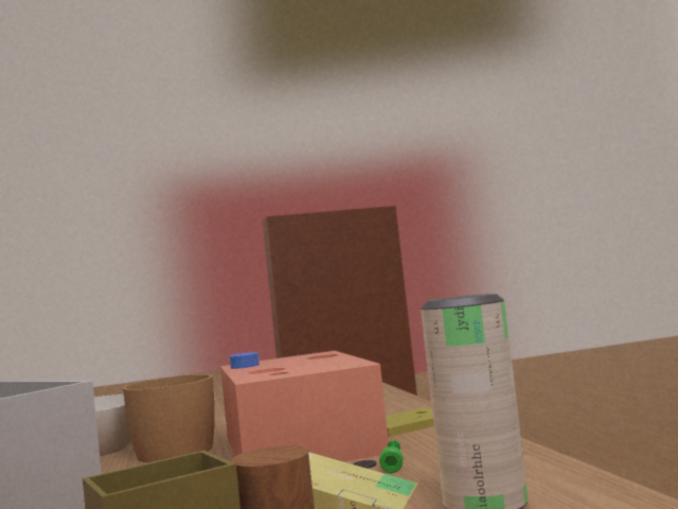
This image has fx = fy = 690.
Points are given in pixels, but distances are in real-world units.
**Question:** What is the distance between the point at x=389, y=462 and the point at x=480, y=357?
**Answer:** approx. 17 cm

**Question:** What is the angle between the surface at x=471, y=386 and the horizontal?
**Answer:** approx. 90°

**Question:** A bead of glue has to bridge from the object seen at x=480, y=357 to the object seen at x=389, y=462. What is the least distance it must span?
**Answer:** approx. 8 cm

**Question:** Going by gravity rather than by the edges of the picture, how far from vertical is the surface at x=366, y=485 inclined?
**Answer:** approx. 73°

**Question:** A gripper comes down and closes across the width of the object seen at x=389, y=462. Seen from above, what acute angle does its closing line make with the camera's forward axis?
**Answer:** approx. 83°

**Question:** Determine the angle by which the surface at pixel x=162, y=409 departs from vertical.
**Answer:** approx. 2°

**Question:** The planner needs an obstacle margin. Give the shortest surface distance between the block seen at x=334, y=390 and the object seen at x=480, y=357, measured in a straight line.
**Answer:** approx. 14 cm

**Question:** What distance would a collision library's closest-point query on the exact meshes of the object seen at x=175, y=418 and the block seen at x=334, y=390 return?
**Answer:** approx. 1 cm

